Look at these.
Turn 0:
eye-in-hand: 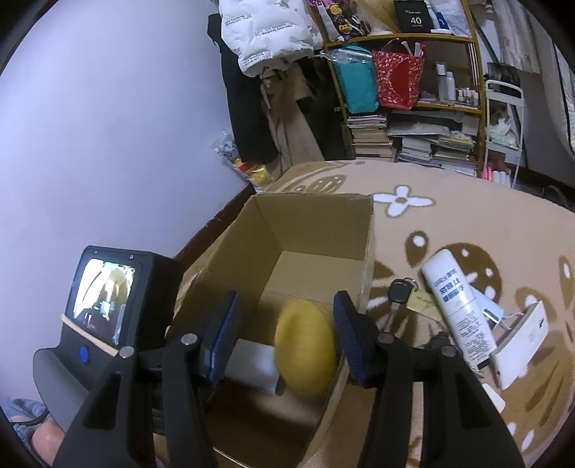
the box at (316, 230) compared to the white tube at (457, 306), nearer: The white tube.
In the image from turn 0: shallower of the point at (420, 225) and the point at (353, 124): The point at (420, 225).
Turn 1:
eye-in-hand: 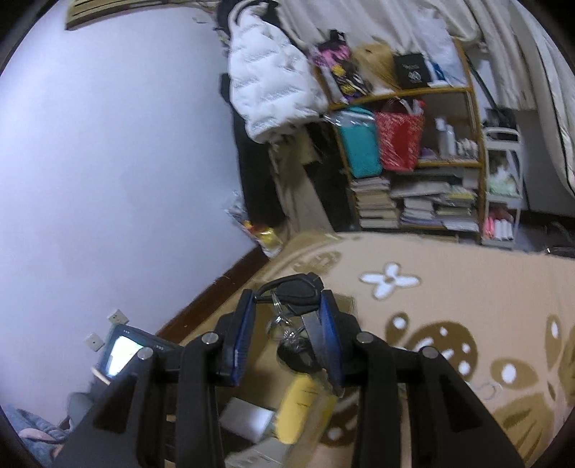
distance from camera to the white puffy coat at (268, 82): 69.3 cm.
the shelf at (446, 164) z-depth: 73.8 cm.
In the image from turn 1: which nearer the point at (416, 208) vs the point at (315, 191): The point at (416, 208).
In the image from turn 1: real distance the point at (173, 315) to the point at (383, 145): 135.3 cm.
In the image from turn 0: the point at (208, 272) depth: 20.9 cm.
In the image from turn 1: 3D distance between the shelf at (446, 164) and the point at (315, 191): 66.6 cm.
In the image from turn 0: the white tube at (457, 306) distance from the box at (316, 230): 18.8 cm.
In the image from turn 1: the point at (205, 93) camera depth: 102.7 cm.
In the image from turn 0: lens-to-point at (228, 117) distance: 107.4 cm.
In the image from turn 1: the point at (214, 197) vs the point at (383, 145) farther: The point at (214, 197).
